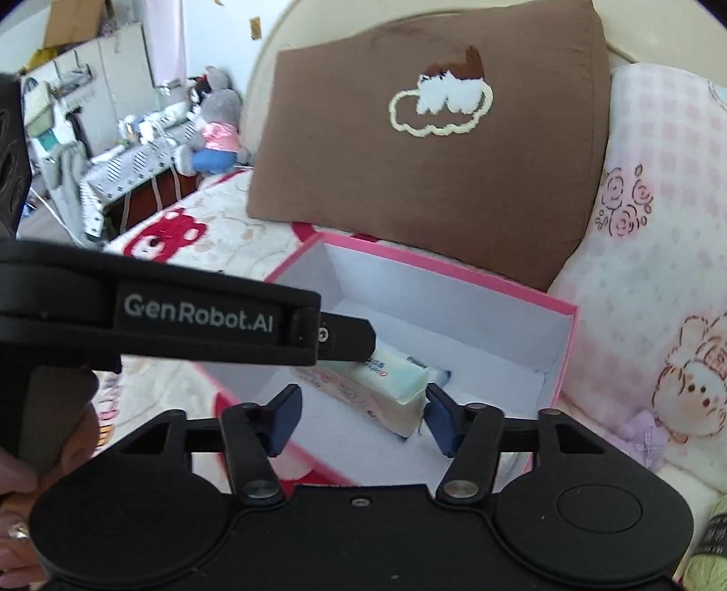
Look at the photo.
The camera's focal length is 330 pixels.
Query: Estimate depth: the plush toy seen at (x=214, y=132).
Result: 0.954 meters
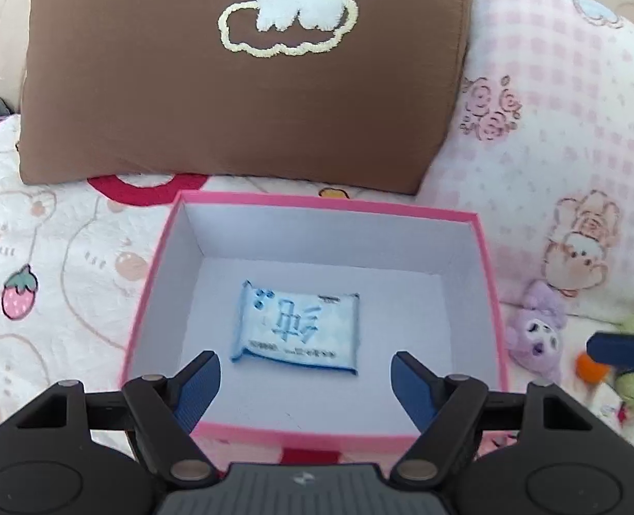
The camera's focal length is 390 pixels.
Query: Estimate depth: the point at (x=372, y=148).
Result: 0.421 meters
